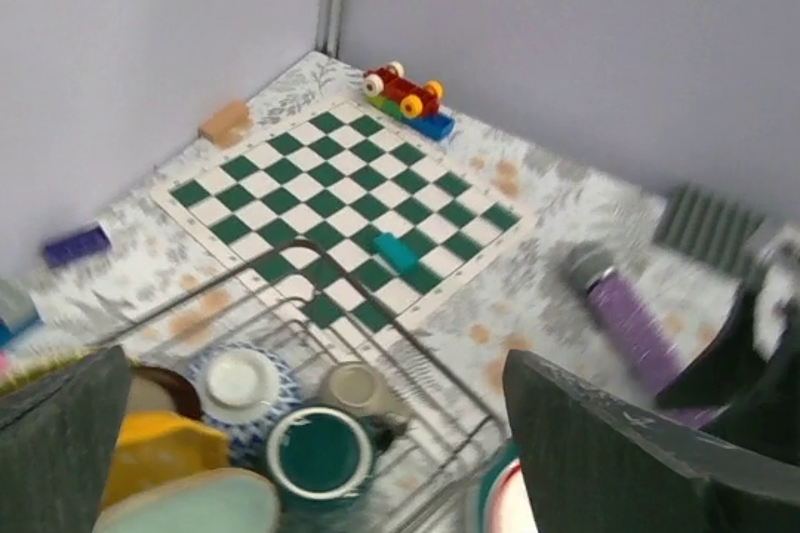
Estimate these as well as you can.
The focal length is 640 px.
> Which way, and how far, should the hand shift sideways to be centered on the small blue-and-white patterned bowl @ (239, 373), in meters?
Left by 0.065m
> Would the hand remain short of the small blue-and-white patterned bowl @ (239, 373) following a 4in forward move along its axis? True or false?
True
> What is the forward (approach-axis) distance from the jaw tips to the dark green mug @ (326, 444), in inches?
4.7in
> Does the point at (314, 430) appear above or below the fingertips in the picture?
Below
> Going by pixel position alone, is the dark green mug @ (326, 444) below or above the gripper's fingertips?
Below
